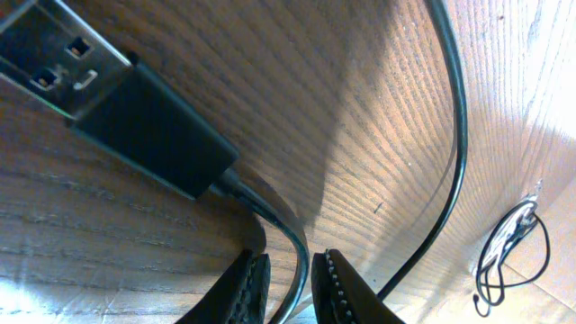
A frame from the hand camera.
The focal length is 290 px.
depth from camera for the point at 53,69

Approx. 0.041 meters.

Is the point at 124,254 less than 0.1 meters away from where the picture was taken? (Y/N)

Y.

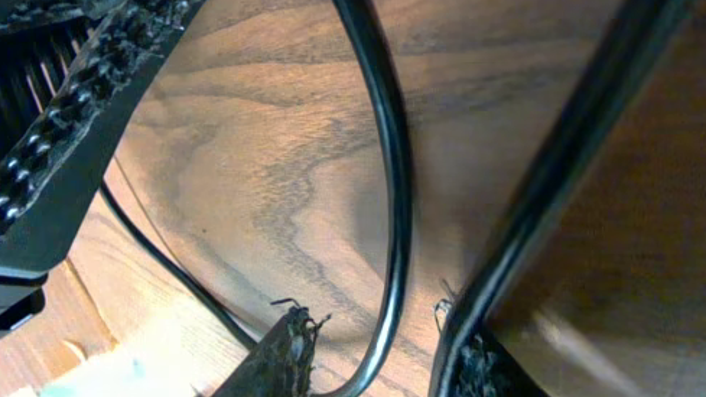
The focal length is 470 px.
depth from camera for the point at 532,370

Approx. 0.088 meters.

Is the point at 192,205 less than 0.081 meters away from where the picture was taken? (Y/N)

N.

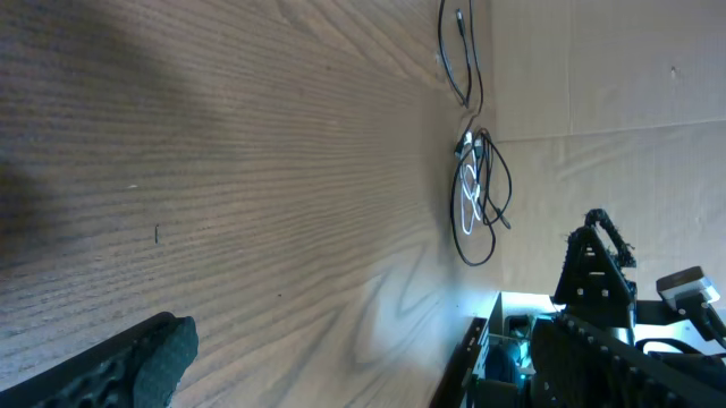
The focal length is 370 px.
depth from camera for the point at 435,159

Approx. 0.464 meters.

Is the point at 405,22 less than 0.7 meters away from where the picture was taken? (Y/N)

Y.

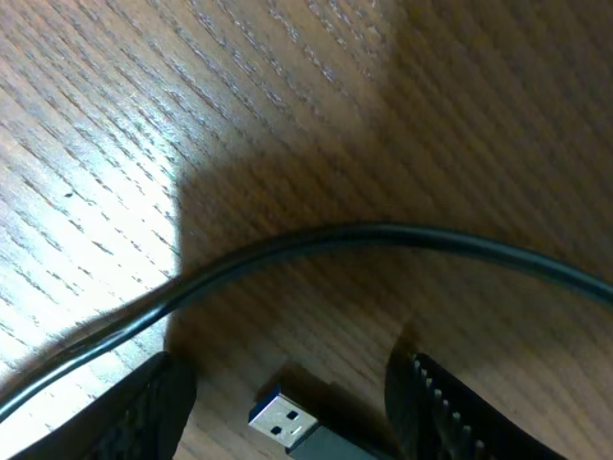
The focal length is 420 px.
depth from camera for the point at 276,244

Approx. 0.086 meters.

Is the point at 221,262 less than 0.1 meters away from where the picture was taken? (Y/N)

Y.

